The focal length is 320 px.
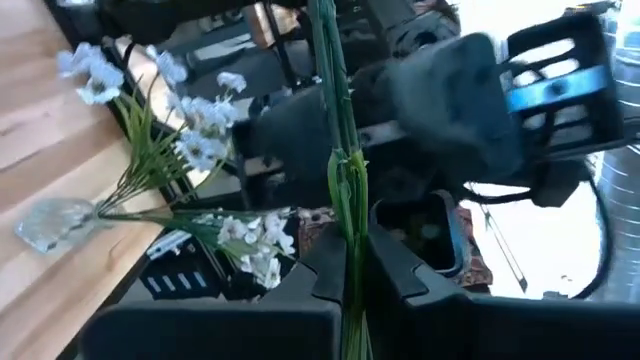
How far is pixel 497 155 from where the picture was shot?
13.5cm

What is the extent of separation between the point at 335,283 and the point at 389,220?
120mm

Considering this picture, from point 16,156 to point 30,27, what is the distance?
0.635 feet

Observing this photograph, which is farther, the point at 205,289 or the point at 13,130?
the point at 205,289

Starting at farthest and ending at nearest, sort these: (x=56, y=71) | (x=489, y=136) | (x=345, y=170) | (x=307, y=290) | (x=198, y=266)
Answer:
1. (x=198, y=266)
2. (x=56, y=71)
3. (x=489, y=136)
4. (x=345, y=170)
5. (x=307, y=290)

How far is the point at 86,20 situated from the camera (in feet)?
1.630

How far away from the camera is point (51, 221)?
0.436m

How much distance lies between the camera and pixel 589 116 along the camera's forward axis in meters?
0.130

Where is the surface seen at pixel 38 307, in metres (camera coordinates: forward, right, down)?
(0.404, -0.358, 0.157)

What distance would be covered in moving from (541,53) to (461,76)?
0.114ft

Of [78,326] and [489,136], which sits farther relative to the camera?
[78,326]

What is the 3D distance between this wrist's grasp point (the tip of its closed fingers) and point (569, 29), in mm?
121

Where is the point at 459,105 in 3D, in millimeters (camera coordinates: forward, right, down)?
(136, 58, -33)

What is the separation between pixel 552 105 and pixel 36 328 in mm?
563

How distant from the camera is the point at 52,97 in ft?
1.530

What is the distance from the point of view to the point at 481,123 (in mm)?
134

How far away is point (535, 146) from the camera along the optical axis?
0.457 feet

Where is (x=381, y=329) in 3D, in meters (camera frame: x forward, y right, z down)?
(0.073, 0.013, 0.033)

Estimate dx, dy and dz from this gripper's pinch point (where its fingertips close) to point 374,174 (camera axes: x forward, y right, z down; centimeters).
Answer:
(5.5, 1.6, -2.3)

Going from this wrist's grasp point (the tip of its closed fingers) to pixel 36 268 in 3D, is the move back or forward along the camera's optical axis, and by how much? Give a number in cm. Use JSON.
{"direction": "forward", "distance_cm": 30.0}

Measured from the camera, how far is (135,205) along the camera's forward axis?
56.7 cm

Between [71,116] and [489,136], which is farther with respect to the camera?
[71,116]

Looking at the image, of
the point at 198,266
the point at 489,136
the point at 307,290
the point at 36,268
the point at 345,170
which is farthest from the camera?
the point at 198,266

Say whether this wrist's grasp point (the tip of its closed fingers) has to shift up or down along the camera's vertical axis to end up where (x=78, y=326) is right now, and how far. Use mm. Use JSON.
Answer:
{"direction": "down", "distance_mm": 180}

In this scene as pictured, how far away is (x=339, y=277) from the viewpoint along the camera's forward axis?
0.223 ft

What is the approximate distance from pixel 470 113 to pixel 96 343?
141 millimetres

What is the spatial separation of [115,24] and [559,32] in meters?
0.577
